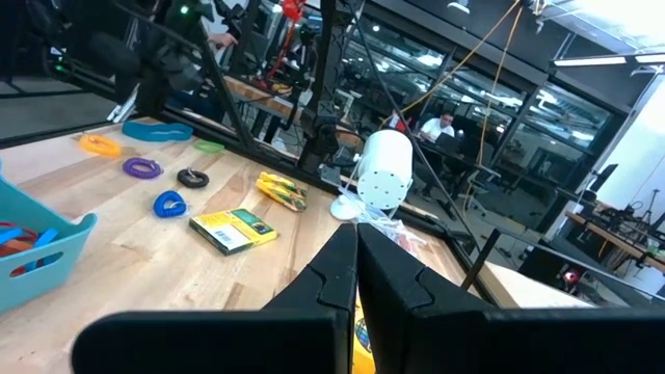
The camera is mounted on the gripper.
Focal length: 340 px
**Estimate how far point (125, 156) lies from point (531, 164) in the physical scene.
Options: 8.77 metres | 2.07 metres | 1.01 metres | 4.26 metres**
4.26 metres

**From where the camera sits, does point (125, 156) lie nearer than point (587, 208)?
Options: Yes | No**
Yes

**Depth to point (181, 242), please.
Options: 0.81 metres | 0.56 metres | 0.39 metres**
0.39 metres

**Point (663, 96) is how far from the camera?
Options: 1.46 metres | 2.21 metres | 3.37 metres | 5.13 metres**
3.37 metres

**camera-to-point (531, 164) minus camera-to-point (21, 215)?
Options: 3.57 metres | 7.28 metres**
3.57 metres

**Please tell me the depth of point (618, 44) as seen from the camera.
Options: 2.08 metres | 3.51 metres**
3.51 metres

**How far off is point (21, 215) from point (587, 208)?
Options: 4.33 metres | 7.53 metres**
4.33 metres

